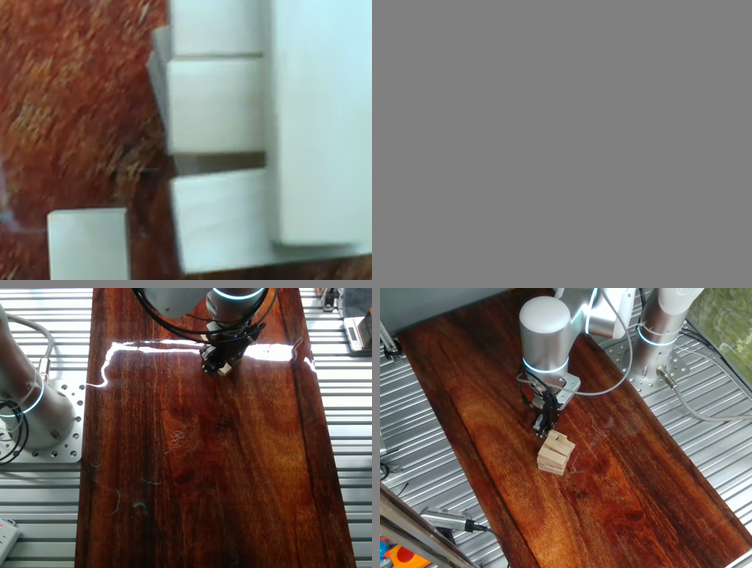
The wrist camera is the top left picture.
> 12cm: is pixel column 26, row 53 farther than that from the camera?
Yes
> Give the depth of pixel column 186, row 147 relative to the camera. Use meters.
About 0.205m
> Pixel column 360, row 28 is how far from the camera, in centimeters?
About 19.7cm
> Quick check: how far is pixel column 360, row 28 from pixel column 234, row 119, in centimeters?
About 3.8cm
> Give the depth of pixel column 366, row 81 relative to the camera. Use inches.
About 7.7in
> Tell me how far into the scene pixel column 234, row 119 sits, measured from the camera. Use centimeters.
About 20.7cm
